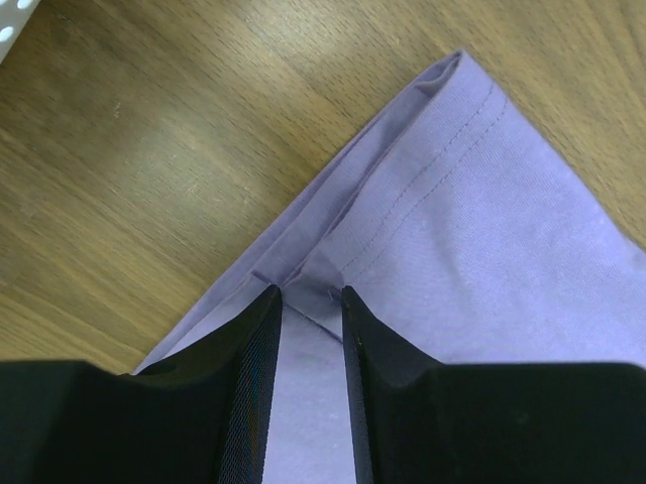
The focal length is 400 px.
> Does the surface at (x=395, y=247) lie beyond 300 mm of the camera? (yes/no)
no
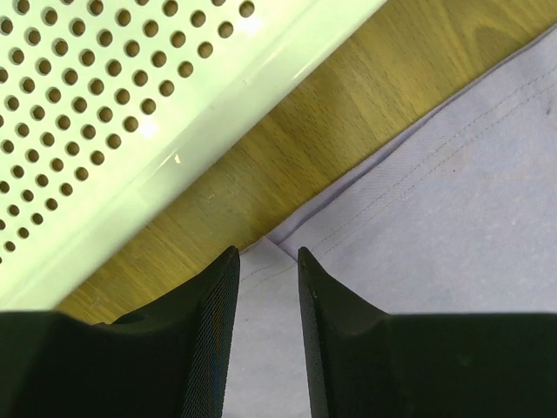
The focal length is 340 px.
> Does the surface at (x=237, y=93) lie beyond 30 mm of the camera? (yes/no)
yes
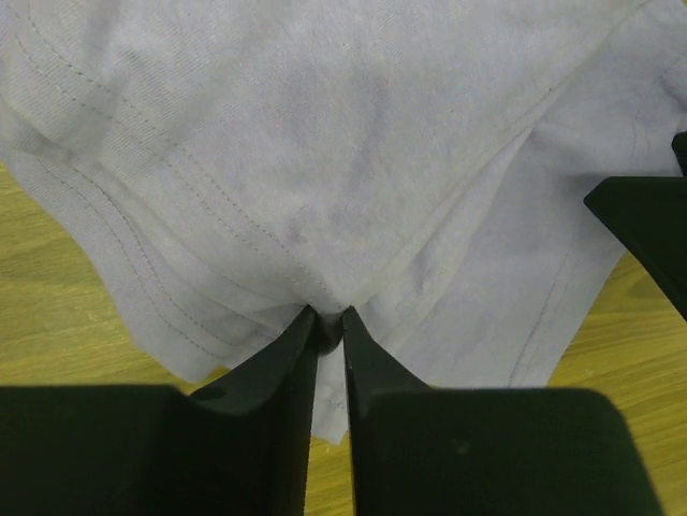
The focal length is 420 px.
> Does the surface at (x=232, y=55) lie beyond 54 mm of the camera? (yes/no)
yes
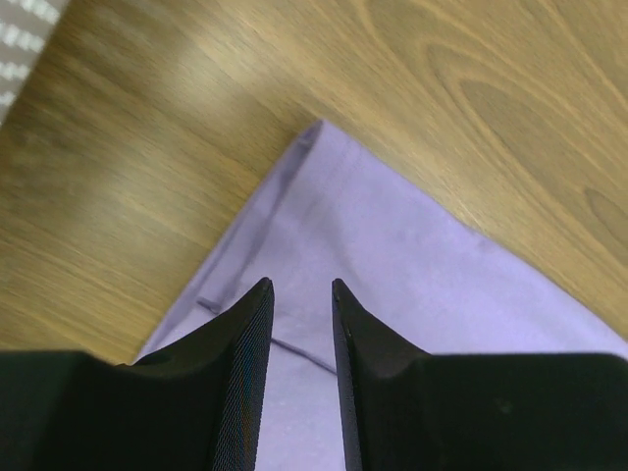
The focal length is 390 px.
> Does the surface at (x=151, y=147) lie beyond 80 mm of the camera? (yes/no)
yes
